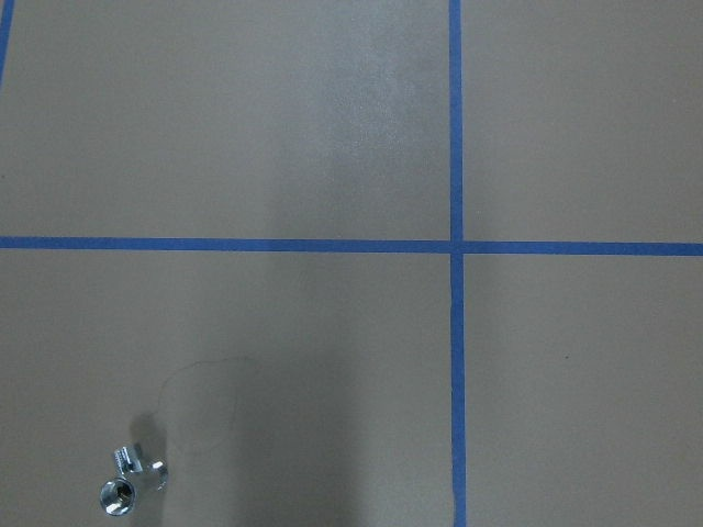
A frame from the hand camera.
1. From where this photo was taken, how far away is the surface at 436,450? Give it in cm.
About 37.6cm
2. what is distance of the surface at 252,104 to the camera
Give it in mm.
About 428mm
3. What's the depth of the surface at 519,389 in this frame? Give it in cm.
About 38.0cm
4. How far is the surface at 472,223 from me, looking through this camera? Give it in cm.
About 40.3cm
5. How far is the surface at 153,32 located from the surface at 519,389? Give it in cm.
About 42.7cm
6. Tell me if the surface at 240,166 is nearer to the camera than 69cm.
Yes
